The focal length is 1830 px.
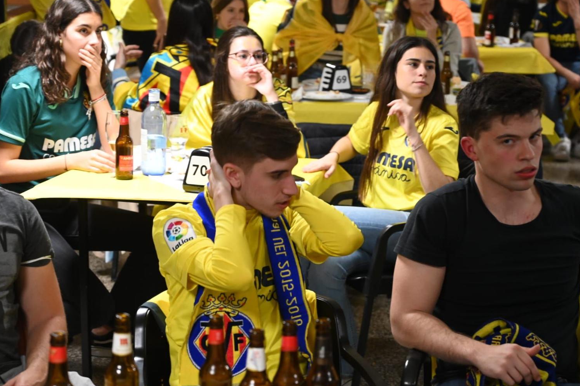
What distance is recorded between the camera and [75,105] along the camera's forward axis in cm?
704

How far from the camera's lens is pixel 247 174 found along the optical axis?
4228 mm

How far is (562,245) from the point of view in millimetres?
4319

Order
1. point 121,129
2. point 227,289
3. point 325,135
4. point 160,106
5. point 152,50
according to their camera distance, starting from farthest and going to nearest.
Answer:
point 152,50 → point 325,135 → point 160,106 → point 121,129 → point 227,289

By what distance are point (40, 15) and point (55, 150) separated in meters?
3.97

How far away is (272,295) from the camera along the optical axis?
14.2 ft

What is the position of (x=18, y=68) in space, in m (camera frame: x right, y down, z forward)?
(-1.02, -0.47, 6.88)

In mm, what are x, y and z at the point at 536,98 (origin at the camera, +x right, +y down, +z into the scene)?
(580, -224, 4309)

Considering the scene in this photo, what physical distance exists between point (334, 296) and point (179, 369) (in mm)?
2270

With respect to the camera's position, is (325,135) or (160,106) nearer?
(160,106)

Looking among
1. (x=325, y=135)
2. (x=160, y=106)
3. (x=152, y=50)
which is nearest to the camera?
(x=160, y=106)

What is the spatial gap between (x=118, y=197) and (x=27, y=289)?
65.5 inches

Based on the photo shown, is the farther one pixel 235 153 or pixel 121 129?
pixel 121 129

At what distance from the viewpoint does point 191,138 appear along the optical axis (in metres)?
7.44

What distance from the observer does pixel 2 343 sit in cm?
427

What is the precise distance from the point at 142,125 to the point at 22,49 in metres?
1.05

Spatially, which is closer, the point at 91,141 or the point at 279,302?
the point at 279,302

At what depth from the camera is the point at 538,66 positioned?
1355 cm

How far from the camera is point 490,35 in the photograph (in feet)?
45.7

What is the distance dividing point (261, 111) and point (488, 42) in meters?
9.81

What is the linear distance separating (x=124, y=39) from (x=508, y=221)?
869cm

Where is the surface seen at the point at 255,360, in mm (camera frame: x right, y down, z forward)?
(-56, 272, 2960)

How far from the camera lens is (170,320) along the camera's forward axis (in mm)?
4215
